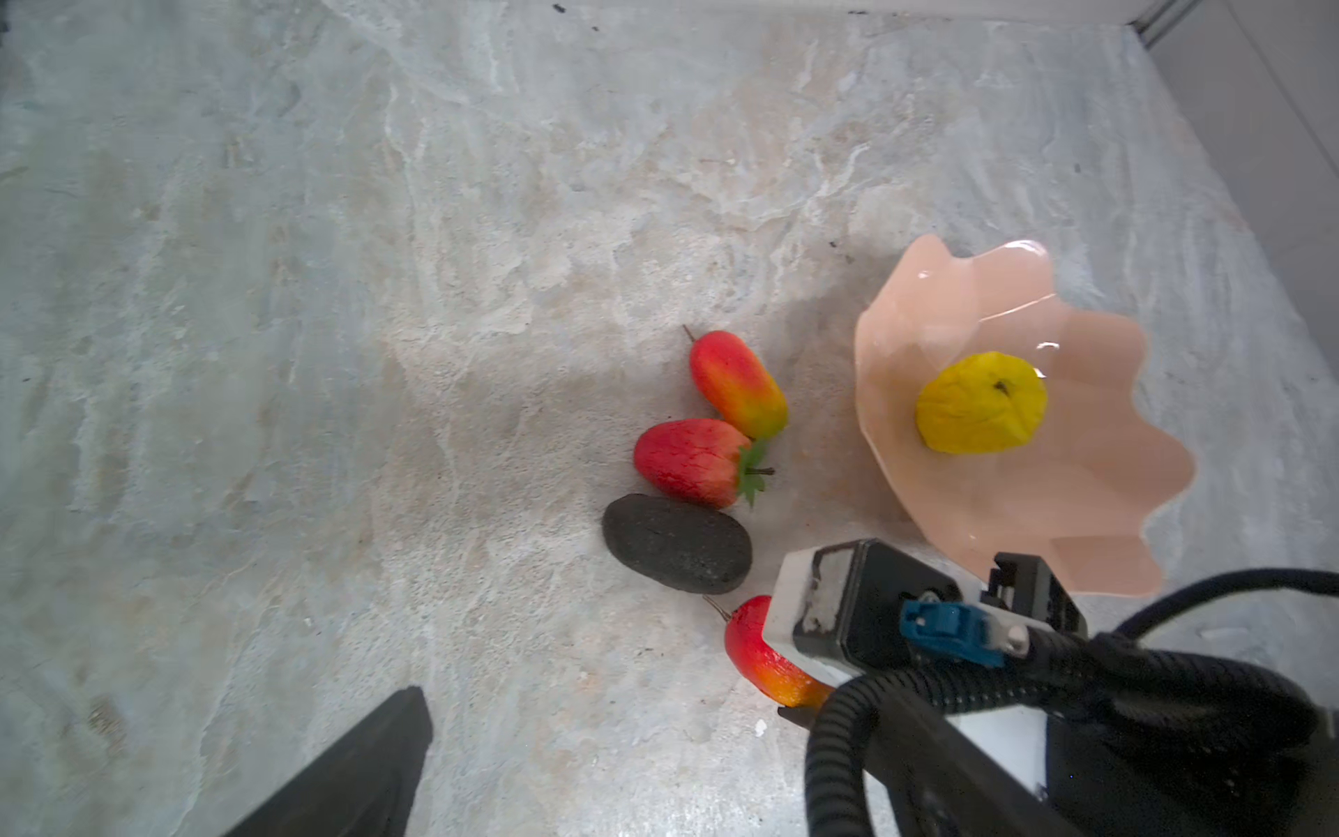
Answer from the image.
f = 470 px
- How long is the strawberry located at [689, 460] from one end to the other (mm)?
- ~85 millimeters
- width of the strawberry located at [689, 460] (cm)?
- ~5.1 centimeters
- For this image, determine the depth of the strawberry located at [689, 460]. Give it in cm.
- ~29.7 centimeters
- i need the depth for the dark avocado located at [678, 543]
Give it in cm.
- ~27.7 centimeters
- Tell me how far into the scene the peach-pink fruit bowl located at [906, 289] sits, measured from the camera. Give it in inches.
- ~14.2 inches
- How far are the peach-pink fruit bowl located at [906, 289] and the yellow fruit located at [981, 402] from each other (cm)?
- ~9.7 centimeters
